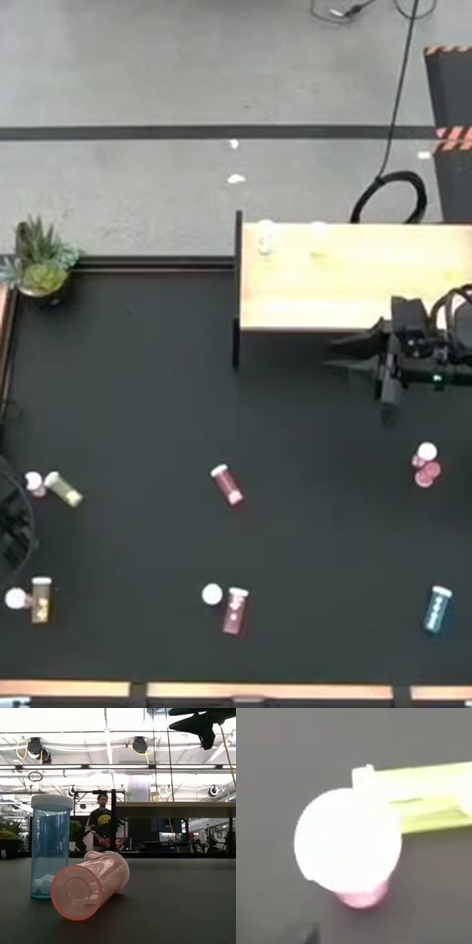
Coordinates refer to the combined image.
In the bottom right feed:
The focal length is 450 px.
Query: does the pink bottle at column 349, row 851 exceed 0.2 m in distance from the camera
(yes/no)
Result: No.
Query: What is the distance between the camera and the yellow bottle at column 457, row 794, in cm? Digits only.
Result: 16.2
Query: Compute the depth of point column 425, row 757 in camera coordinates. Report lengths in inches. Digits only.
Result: 7.0
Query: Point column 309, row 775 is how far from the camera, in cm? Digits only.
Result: 18.1
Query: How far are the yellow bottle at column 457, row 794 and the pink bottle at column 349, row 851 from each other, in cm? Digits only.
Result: 6.9
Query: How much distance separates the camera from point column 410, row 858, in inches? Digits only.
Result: 6.7
